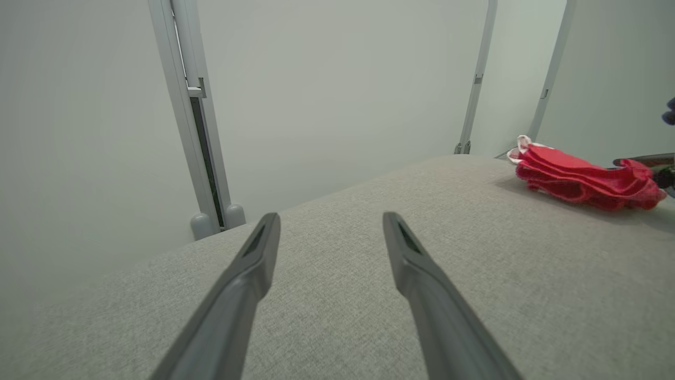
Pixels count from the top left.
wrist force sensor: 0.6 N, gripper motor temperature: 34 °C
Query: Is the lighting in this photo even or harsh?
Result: The lighting is soft and fairly even, with no harsh shadows.
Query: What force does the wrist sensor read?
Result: 0.6 N
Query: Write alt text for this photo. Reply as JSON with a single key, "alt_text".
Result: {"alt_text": "Two gripper fingers above a pale grey surface, with folded red fabric to the right and white panels with grey posts behind."}
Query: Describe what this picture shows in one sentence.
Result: Two dark grey gripper fingers reach over a light grey textured surface, with a folded piece of red fabric on the right and pale panels with grey posts in the background.
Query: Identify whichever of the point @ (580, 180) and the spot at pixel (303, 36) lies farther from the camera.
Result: the spot at pixel (303, 36)
